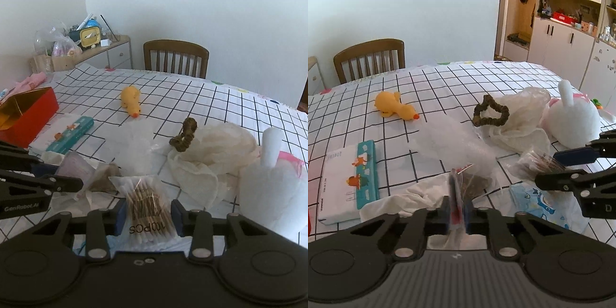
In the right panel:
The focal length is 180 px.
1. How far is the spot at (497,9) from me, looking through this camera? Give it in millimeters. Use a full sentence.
The z-distance from the camera to the spot at (497,9) is 983 mm.
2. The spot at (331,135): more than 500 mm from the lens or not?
No
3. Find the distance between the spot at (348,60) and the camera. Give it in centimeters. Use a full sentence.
Looking through the camera, the spot at (348,60) is about 79.8 cm away.
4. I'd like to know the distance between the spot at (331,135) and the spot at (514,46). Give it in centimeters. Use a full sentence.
The actual distance between the spot at (331,135) and the spot at (514,46) is close to 301.9 cm.
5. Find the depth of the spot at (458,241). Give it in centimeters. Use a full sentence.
The estimated depth of the spot at (458,241) from the camera is 16.3 cm.
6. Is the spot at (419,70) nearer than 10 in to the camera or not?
No
